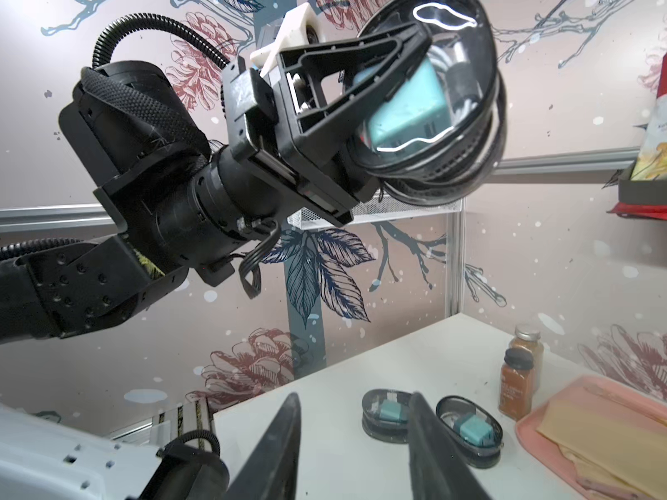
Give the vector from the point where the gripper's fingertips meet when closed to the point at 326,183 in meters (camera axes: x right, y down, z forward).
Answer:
(-0.011, -0.085, 0.063)

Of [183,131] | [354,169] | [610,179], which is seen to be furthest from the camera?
[610,179]

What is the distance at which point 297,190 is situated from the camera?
0.16 m

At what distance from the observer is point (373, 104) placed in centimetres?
13.8

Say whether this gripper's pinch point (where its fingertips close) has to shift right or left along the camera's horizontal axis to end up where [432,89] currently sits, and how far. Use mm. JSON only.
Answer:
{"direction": "right", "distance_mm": 40}

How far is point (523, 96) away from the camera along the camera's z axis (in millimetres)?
644

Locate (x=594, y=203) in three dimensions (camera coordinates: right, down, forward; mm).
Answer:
(557, -91, 556)

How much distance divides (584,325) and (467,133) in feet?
2.42

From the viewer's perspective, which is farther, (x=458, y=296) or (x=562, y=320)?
(x=458, y=296)

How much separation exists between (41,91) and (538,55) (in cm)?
92.8

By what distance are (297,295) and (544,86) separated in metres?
0.72

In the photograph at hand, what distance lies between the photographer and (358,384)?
0.59m

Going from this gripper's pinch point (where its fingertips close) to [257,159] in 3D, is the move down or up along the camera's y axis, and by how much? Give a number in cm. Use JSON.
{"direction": "up", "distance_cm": 9.1}

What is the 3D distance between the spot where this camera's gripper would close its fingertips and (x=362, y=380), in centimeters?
55.4

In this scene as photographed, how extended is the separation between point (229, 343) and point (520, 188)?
772mm

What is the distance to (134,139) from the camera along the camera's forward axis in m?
0.18

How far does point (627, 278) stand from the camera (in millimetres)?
527

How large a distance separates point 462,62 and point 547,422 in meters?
0.54

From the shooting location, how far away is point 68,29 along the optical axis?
43.0 cm

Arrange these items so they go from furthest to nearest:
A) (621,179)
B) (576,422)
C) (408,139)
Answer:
(576,422) → (621,179) → (408,139)

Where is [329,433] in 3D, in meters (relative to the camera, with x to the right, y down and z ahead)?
(-0.004, 0.293, 0.486)

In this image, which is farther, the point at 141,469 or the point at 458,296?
the point at 458,296

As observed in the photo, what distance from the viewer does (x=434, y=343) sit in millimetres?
712

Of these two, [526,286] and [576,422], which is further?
[526,286]

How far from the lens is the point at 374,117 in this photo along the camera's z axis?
0.468ft

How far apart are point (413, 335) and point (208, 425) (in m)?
0.51

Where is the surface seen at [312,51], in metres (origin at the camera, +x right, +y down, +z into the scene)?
(-0.011, -0.099, 0.151)
